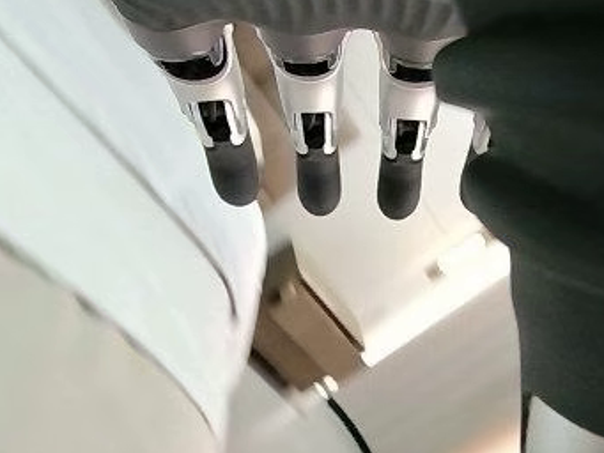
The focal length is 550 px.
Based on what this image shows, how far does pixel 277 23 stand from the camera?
3.49 inches

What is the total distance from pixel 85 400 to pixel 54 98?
44.4 cm

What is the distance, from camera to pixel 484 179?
0.235 feet

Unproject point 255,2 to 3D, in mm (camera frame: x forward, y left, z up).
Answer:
(85, 6, 31)

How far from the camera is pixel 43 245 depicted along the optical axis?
49.7 centimetres

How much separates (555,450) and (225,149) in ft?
0.352

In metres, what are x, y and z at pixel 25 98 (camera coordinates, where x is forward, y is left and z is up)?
(0.661, 0.299, 0.134)

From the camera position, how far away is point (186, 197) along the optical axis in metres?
0.893

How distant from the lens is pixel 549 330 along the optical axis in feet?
0.247

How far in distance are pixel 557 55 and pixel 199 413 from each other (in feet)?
1.760

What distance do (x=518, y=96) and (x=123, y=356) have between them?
1.556 ft

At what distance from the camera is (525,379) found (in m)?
0.087

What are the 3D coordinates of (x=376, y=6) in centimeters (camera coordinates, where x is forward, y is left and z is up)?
(8.0, -1.0, 2.9)

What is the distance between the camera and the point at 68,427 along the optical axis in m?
0.367

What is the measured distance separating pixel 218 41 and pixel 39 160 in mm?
541

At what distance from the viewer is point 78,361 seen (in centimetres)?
42.7

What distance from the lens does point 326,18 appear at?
3.34 inches

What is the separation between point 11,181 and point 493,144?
0.533 meters
